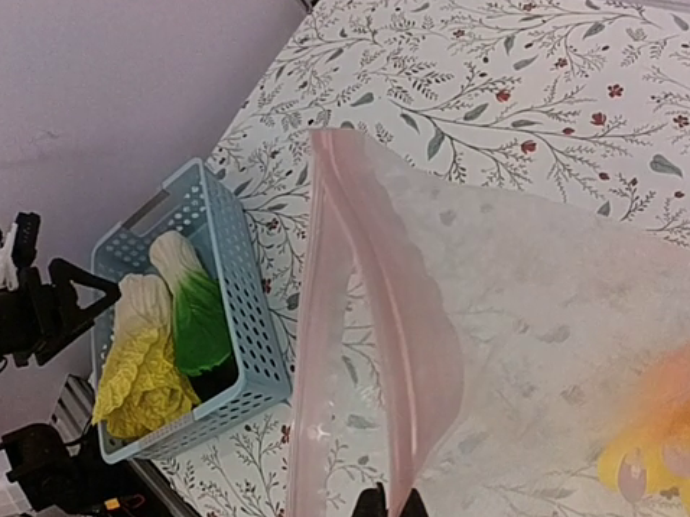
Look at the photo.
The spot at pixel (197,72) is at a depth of 69 centimeters.
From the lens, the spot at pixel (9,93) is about 49 centimeters away.
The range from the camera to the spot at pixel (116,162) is 64 centimeters.
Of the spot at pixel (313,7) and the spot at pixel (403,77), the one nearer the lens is the spot at pixel (403,77).
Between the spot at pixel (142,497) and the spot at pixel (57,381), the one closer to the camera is the spot at pixel (142,497).
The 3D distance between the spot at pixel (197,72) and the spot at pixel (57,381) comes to 52 centimeters.
